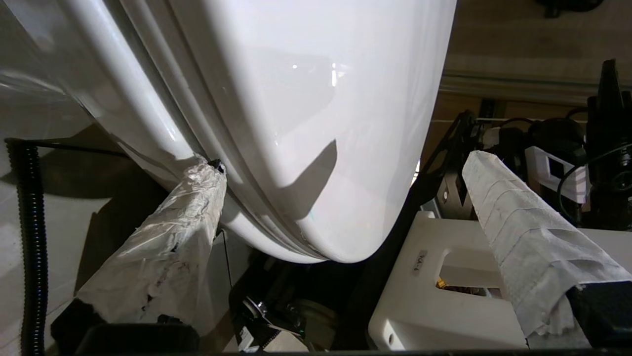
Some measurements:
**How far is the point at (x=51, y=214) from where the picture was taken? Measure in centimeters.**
around 44.1 cm

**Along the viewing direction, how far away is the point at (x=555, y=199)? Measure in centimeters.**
around 51.2 cm

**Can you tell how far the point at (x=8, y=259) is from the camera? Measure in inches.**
around 16.2 in

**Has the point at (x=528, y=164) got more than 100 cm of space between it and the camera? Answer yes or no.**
no

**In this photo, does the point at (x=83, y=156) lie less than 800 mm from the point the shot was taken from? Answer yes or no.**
yes

